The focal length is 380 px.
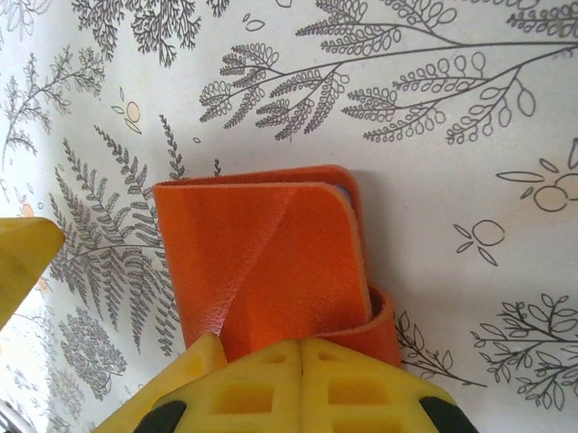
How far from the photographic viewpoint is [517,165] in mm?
70

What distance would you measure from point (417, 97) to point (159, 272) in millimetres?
117

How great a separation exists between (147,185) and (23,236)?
60 mm

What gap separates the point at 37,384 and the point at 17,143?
7.49 inches

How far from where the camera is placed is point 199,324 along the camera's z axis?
0.122 metres

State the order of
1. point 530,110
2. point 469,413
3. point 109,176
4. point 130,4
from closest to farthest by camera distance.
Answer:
point 530,110, point 469,413, point 130,4, point 109,176

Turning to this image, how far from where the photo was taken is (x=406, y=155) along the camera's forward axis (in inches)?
3.22

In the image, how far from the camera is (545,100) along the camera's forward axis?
2.55 inches

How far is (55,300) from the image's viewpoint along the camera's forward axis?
221 millimetres

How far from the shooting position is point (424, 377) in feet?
0.302

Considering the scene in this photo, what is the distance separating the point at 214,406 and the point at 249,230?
4.2 cm

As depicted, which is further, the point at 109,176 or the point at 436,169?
the point at 109,176

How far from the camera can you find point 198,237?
0.354 feet

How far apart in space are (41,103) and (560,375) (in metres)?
0.213

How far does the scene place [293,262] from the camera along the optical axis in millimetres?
90

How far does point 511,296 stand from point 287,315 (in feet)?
0.169

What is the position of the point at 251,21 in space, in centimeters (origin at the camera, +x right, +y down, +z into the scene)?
(-1.0, -5.0, 9.7)

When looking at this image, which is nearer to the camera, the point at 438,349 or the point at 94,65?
the point at 438,349

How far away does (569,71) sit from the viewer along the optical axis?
6.2 centimetres

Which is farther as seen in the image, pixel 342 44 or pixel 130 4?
pixel 130 4

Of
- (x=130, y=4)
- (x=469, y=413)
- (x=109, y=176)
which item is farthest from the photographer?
(x=109, y=176)

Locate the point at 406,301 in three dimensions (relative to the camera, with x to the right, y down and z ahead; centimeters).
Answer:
(2.8, 2.1, 9.0)

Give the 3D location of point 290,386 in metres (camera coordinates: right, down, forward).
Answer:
(0.000, 0.031, 0.068)
